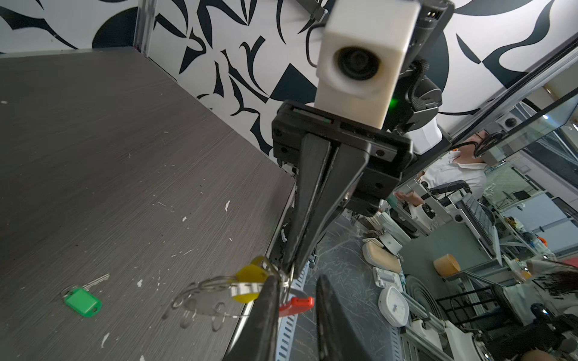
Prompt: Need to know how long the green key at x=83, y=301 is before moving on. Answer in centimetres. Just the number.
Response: 5.0

